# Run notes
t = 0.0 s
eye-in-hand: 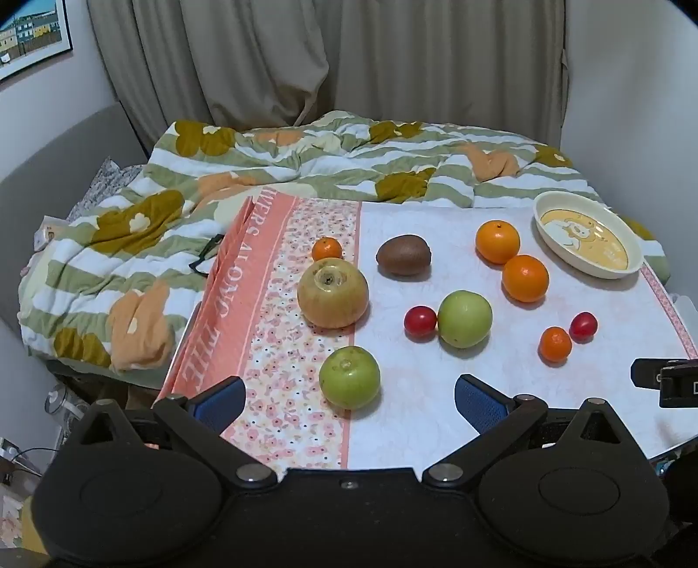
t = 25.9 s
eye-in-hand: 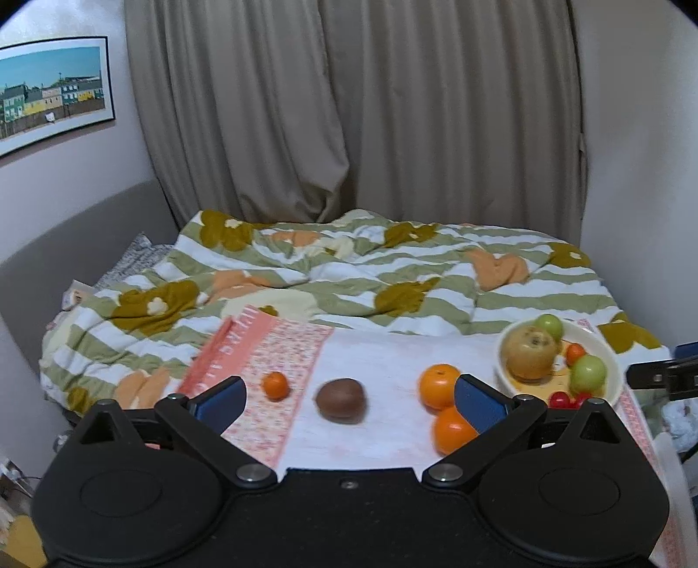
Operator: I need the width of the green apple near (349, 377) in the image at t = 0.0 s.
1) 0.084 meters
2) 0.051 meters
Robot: 2)
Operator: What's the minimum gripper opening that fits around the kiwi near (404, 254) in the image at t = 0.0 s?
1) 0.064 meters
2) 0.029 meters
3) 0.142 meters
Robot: 1)
